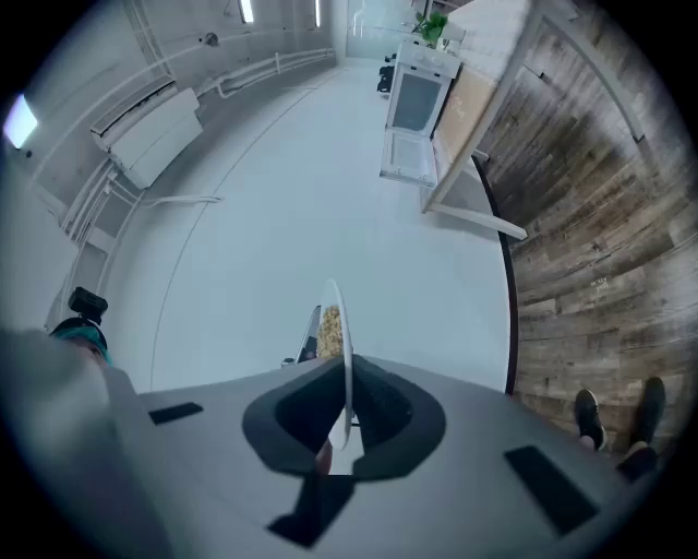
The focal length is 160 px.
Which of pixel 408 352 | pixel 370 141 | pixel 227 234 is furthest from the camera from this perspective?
pixel 370 141

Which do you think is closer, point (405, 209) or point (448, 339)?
point (448, 339)

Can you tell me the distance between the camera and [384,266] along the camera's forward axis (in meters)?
0.791

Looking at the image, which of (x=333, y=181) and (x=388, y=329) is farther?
(x=333, y=181)

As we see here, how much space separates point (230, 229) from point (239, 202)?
21.5 centimetres

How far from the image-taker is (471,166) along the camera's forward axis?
1.120 meters

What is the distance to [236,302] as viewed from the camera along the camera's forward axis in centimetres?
71.2

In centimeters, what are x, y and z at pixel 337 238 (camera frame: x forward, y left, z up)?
(83.1, 5.3, 20.6)

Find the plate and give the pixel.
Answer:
[345, 346]

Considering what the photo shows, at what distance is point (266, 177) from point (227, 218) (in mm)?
397

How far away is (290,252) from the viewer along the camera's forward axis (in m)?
0.799

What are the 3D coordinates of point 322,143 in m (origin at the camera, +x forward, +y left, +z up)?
(1.109, 0.209, 1.101)

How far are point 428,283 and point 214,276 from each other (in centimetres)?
112.6

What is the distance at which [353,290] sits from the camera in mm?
750

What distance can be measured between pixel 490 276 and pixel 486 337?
14.16 inches

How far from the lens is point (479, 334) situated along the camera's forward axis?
0.699 meters

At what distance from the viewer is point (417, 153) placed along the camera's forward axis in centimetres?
62.3

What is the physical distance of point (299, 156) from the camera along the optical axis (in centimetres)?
104.5
